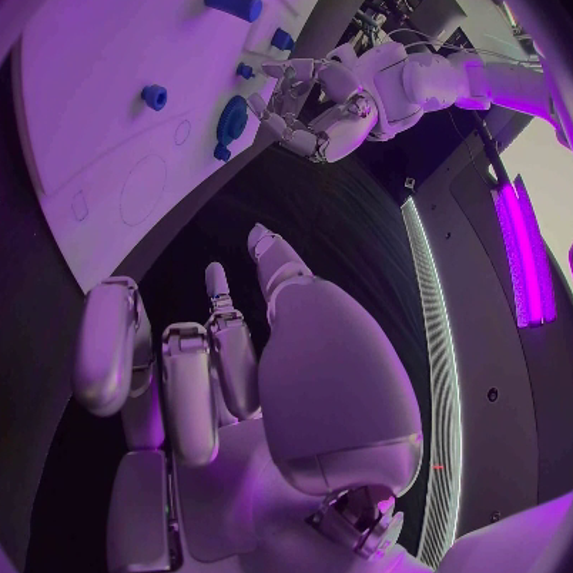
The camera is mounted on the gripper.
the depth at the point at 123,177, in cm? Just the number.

11.2

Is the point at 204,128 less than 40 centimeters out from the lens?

Yes.

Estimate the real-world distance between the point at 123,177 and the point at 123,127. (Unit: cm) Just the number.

3.7

